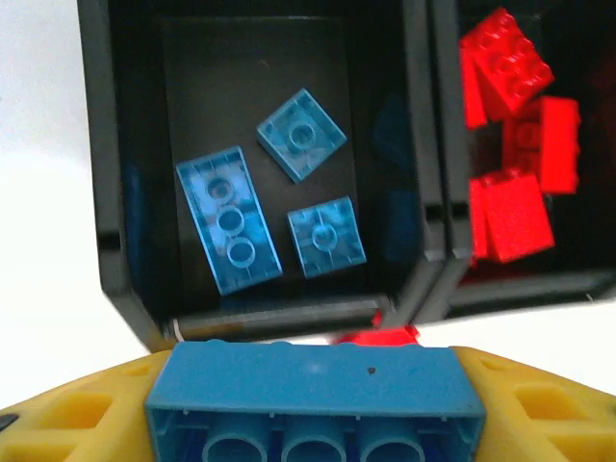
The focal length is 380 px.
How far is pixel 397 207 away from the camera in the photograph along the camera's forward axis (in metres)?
0.158

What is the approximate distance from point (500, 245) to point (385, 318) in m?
0.071

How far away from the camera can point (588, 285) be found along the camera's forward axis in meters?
0.190

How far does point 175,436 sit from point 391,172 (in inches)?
4.90

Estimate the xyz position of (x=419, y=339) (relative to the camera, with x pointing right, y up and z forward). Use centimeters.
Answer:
(6.4, -6.3, 21.8)

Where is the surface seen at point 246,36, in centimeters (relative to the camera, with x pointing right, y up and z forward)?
(-3.3, 10.5, 20.3)

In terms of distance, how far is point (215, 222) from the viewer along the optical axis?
18.1 cm

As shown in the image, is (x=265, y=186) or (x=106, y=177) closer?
(x=106, y=177)

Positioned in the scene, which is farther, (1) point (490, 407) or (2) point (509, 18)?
(2) point (509, 18)

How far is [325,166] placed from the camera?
0.210m

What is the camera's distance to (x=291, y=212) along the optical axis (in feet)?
0.680

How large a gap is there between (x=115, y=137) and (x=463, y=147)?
122 mm

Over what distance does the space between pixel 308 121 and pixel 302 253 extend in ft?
0.214

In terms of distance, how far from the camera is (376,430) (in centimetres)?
7.3

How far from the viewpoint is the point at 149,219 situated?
153 millimetres

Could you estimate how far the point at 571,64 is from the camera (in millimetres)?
207

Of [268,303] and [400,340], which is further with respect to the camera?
[400,340]

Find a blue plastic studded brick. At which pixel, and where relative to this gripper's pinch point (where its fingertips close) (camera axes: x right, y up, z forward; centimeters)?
[313,380], offset (-0.1, 0.4, -1.6)
